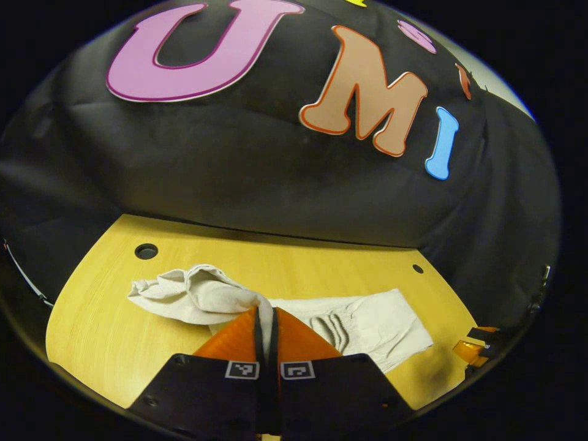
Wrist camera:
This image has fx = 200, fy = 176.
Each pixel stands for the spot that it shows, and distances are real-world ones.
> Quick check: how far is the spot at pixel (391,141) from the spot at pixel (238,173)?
14.2 in
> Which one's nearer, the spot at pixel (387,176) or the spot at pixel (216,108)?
The spot at pixel (216,108)
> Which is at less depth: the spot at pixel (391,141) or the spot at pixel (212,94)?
The spot at pixel (212,94)
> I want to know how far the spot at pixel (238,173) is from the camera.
13.8 in
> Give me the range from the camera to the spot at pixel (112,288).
8.5 in
